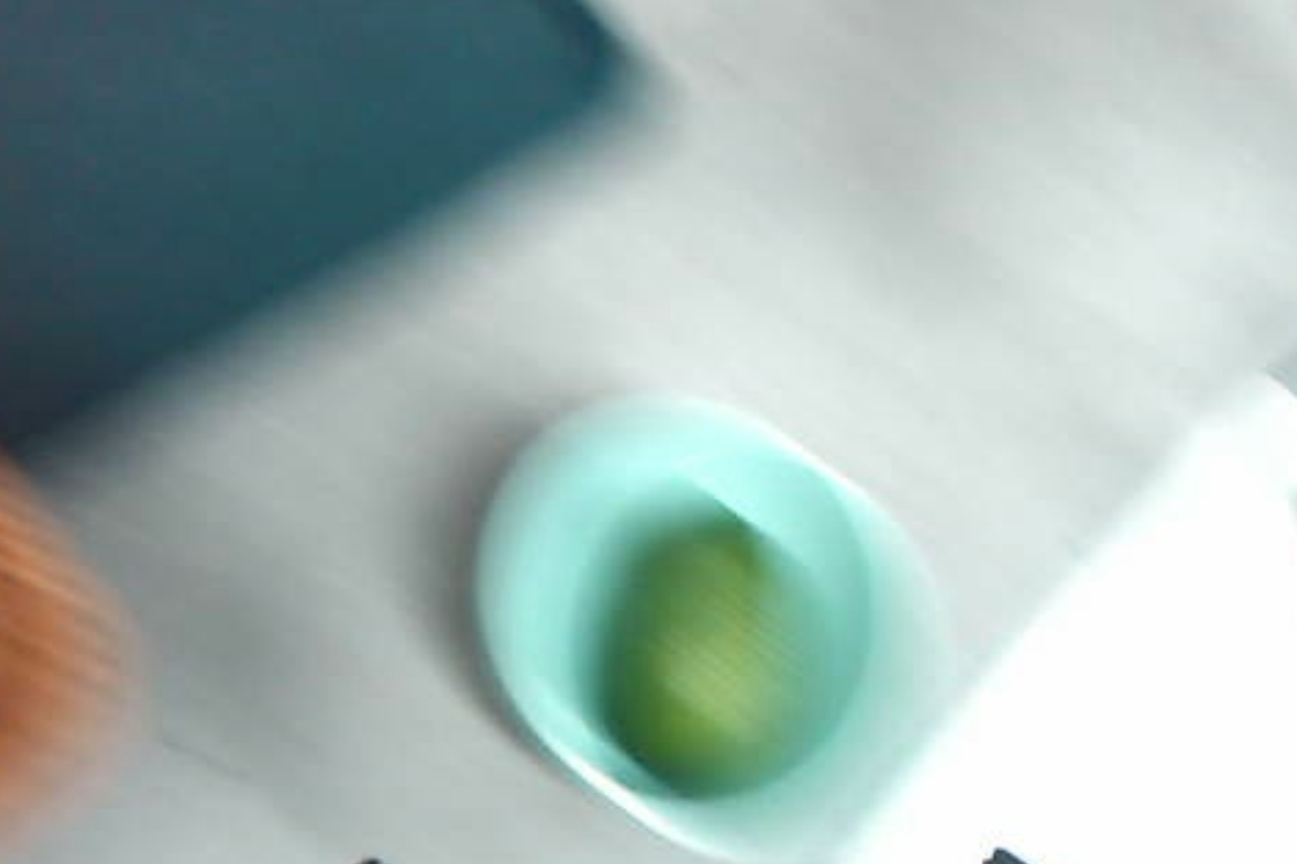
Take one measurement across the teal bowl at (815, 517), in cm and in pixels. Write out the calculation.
Actual size ≈ 15.8 cm
Edge pixels: (499, 487), (901, 755)
Apparent size = √((901 − 499)² + (755 − 487)²) = 483 px
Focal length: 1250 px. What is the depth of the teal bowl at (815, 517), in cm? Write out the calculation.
Depth = focal length × actual size ÷ apparent size = 1250 × 15.8 ÷ 483 = 40.9 cm
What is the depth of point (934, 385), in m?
0.464
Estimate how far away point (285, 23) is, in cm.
39.3
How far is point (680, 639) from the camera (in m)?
0.345
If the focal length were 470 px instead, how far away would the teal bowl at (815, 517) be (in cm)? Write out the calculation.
Depth = focal length × actual size ÷ apparent size = 470 × 15.8 ÷ 483 = 15.4 cm
